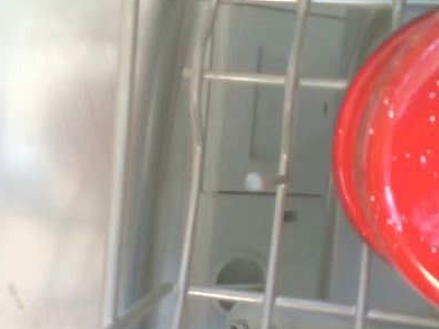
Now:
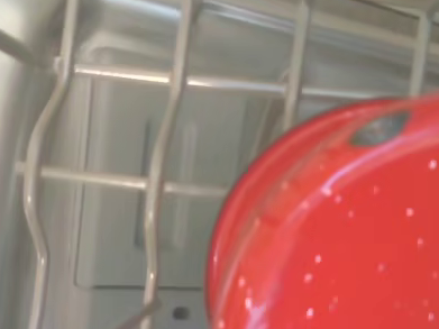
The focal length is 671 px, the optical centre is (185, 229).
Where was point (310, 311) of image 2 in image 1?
[432, 117]
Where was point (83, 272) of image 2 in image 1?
[209, 178]
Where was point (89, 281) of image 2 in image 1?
[213, 186]
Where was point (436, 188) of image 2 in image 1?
out of view
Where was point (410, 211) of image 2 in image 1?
out of view
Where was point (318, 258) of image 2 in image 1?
out of view
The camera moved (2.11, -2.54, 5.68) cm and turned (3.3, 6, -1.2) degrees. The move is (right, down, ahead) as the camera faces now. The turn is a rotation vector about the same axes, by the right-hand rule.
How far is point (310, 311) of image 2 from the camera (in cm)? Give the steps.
Same point in image 1: (432, 117)
Lens distortion: small
With the camera's turn undone = (432, 117) rotated by (-3.3, -6, 1.2) degrees = (355, 164)
Parallax in y = 164 - 311 = -147 px
Pixels from centre = 164 - 229 = -65 px
Depth = (focal length × move down - pixels from centre × move ahead) / parallax = (671 × (-2.54) - (-65) × 5.68) / (-147) = (-1704.34 - (-369.2)) / (-147) = -1335.14 / (-147) = 9.1 cm
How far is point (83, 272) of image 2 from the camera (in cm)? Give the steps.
Same point in image 1: (209, 178)
Lens distortion: small
With the camera's turn undone = (209, 178) rotated by (-3.3, -6, 1.2) degrees = (139, 216)
Parallax in x = 139 - 83 = 56 px
Pixels from centre = 139 - 185 = -46 px
Depth = (focal length × move right - pixels from centre × move ahead) / parallax = (671 × 2.11 - (-46) × 5.68) / 56 = (1415.81 - (-261.28)) / 56 = 1677.09 / 56 = 29.9 cm
